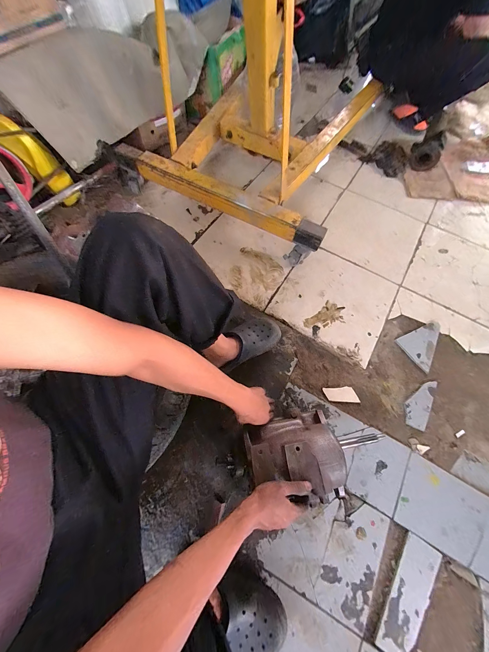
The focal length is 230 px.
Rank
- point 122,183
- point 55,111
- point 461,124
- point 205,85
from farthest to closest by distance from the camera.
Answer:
point 461,124 > point 205,85 > point 122,183 > point 55,111

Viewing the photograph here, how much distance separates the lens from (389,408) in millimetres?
737

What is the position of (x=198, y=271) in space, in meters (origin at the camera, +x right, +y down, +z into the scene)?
(-0.083, -0.098, 0.419)

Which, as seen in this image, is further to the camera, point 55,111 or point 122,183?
point 122,183

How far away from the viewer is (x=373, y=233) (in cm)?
100.8

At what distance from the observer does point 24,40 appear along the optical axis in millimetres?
668

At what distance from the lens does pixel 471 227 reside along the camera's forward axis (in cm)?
105.7

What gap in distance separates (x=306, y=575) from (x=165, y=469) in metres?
0.432

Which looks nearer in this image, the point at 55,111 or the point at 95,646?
the point at 95,646

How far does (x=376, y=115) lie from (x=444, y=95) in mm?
325

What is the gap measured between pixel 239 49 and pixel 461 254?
1.452 meters

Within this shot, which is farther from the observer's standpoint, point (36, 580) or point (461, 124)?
point (461, 124)

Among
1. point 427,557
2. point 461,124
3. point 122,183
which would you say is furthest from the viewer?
point 461,124

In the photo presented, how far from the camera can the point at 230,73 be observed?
1211 millimetres

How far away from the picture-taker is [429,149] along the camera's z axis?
3.742 feet

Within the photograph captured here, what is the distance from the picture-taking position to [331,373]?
78.1cm

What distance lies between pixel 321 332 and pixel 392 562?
63.4 cm

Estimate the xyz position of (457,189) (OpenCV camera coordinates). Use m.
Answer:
(1.053, -0.672, 1.148)

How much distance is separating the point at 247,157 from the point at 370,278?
849 mm

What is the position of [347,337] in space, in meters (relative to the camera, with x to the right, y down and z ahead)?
(0.367, 0.041, 0.827)

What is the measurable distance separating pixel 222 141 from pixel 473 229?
4.056ft

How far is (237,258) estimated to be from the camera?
0.946 meters

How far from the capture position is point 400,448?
684 mm
